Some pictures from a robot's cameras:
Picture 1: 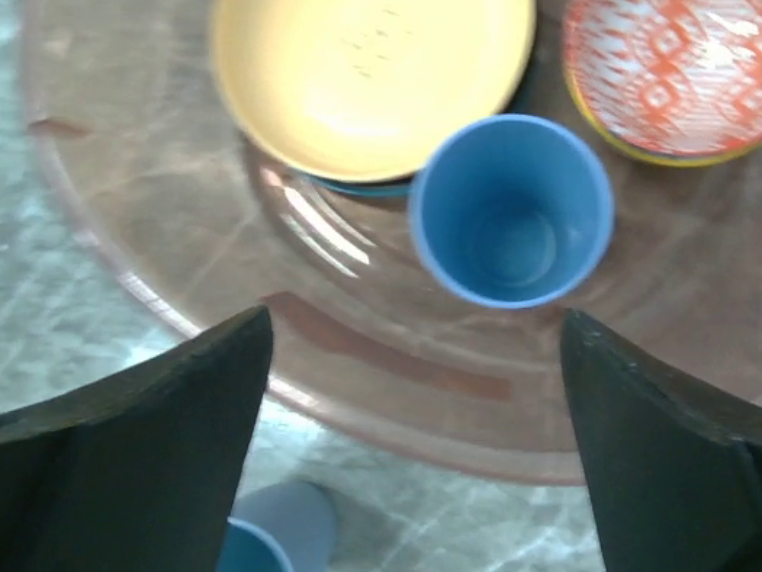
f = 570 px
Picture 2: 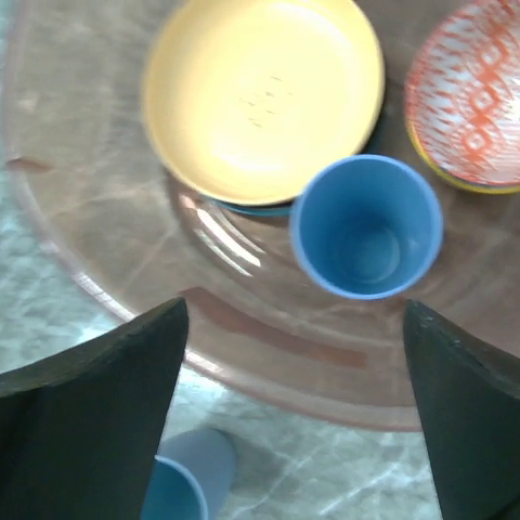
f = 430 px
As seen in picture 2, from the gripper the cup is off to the right.
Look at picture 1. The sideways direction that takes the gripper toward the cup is right.
